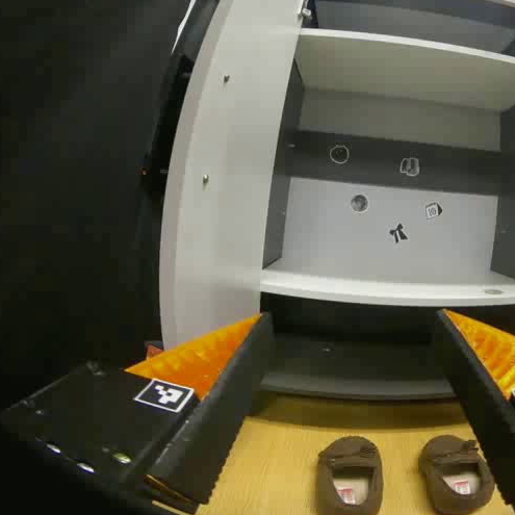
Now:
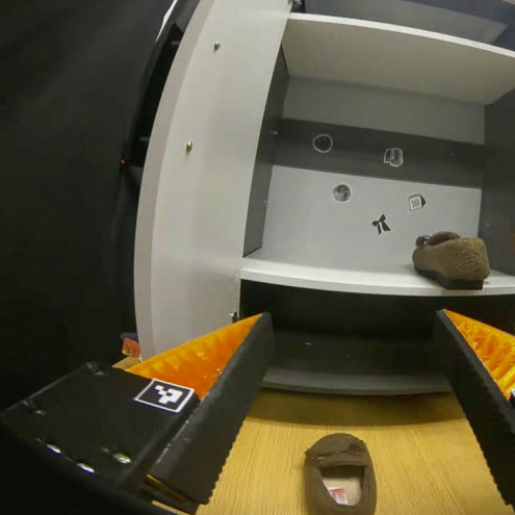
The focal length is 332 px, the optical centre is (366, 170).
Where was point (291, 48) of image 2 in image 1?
[305, 62]
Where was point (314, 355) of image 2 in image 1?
[332, 361]
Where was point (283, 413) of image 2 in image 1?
[300, 417]
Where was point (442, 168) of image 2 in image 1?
[459, 176]
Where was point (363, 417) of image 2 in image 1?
[377, 421]
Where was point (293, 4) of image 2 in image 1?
[304, 19]
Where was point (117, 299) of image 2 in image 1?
[139, 306]
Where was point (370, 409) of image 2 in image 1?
[384, 413]
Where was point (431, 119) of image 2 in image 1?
[446, 127]
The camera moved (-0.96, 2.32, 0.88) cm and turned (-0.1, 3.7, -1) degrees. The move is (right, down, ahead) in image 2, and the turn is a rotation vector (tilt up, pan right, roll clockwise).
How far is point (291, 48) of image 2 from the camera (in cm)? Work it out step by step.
Same point in image 1: (305, 62)
Lens distortion: too large to triangulate
Depth: about 58.3 cm
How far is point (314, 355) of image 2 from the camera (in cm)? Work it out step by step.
Same point in image 1: (332, 361)
Lens distortion: too large to triangulate
Depth: about 49.3 cm
